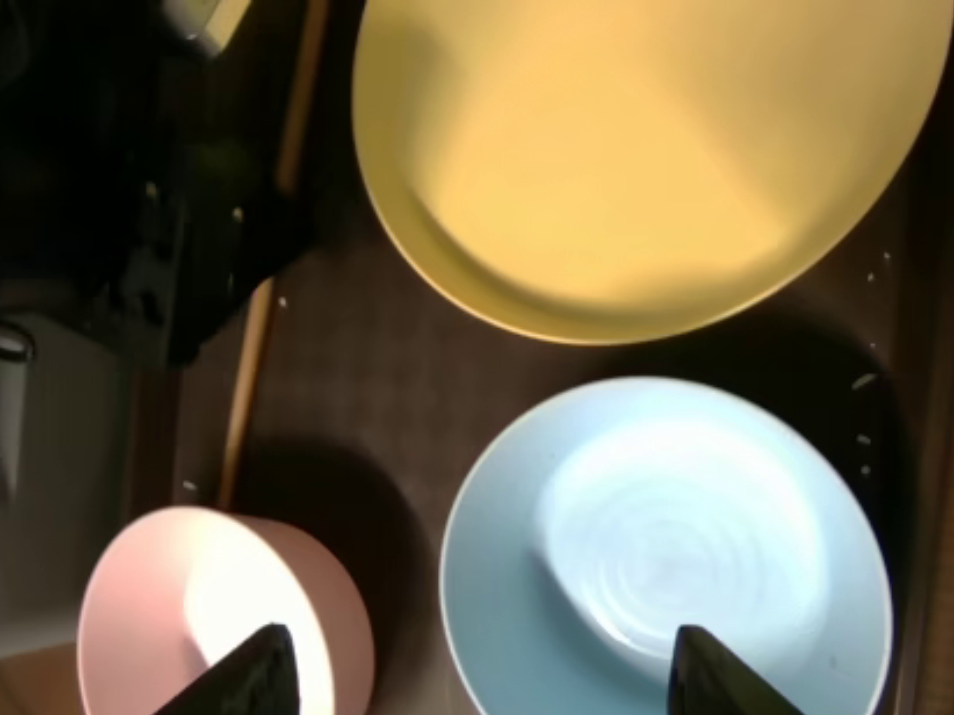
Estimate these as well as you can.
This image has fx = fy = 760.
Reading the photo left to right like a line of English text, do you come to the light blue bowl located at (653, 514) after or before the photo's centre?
After

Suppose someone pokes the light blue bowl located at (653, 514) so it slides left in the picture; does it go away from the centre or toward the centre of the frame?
Toward the centre

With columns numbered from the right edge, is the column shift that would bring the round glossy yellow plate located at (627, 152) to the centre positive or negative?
Positive

